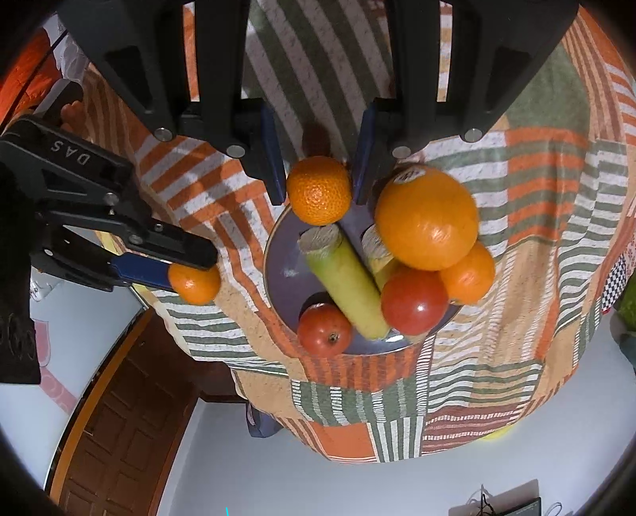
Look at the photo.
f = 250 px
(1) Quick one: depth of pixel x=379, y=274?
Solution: Approximately 0.176 m.
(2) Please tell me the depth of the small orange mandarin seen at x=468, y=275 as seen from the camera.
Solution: Approximately 0.148 m.
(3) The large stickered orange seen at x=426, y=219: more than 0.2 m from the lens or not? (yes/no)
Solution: No.
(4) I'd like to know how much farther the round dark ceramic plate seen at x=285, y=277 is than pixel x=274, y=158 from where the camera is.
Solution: Approximately 0.120 m.
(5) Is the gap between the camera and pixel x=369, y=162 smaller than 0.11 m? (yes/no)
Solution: Yes.
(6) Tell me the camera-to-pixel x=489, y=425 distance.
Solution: Approximately 0.291 m.
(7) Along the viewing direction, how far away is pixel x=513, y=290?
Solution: Approximately 0.211 m.
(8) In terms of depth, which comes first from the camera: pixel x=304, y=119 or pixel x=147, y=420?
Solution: Pixel x=304, y=119.
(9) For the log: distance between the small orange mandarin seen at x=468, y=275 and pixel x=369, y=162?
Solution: Approximately 0.117 m.
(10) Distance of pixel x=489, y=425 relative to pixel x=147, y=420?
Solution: Approximately 2.015 m.
